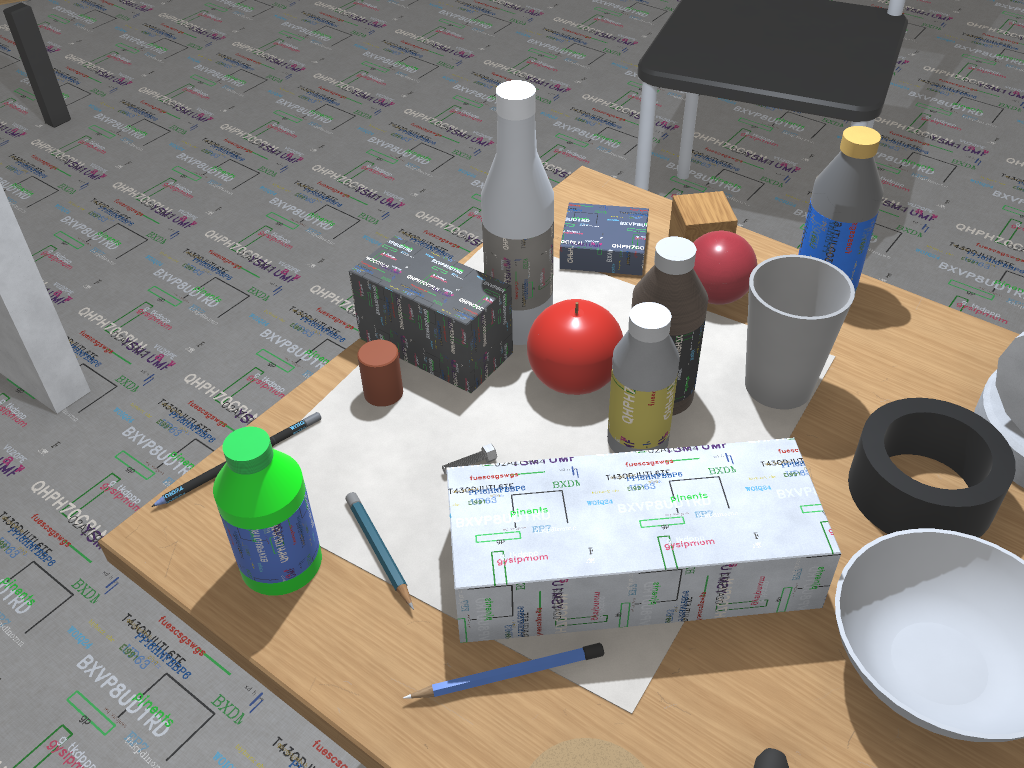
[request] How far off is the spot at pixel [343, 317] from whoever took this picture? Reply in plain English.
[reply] 2067 mm, roughly.
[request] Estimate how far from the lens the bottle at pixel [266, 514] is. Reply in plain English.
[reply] Roughly 657 mm from the viewpoint.
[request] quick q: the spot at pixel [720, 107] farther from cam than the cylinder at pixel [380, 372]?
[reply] yep
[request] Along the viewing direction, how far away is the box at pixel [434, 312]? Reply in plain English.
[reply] Maybe 820 mm.
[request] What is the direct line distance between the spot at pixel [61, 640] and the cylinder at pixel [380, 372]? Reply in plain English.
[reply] Around 1002 mm, point to point.
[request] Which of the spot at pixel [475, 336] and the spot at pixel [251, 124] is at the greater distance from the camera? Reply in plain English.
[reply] The spot at pixel [251, 124].
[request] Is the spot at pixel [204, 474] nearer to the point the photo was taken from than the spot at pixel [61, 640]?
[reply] yep
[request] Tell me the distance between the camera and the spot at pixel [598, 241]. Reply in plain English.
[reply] Looks like 964 mm.
